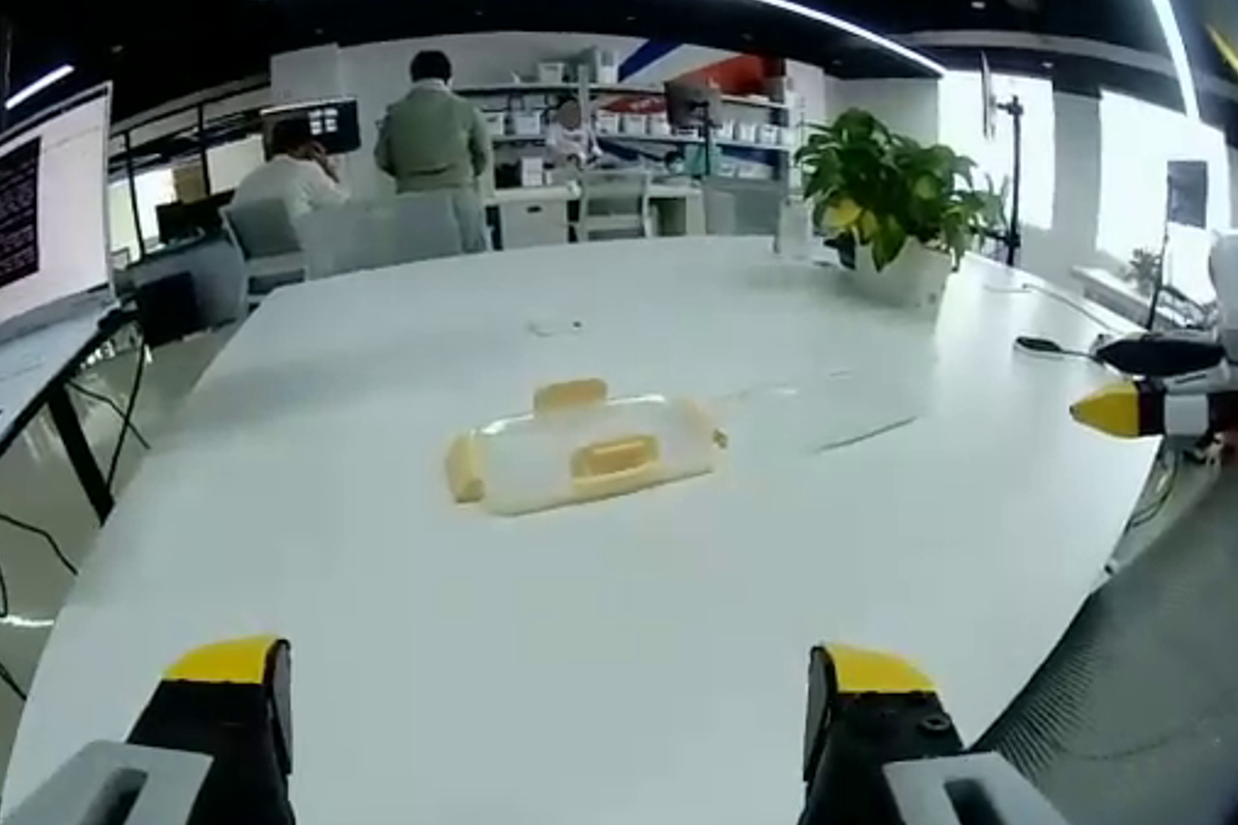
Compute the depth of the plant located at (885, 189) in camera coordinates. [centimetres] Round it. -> Approximately 64 cm.
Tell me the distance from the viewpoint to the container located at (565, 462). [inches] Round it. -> The depth is 14 in.
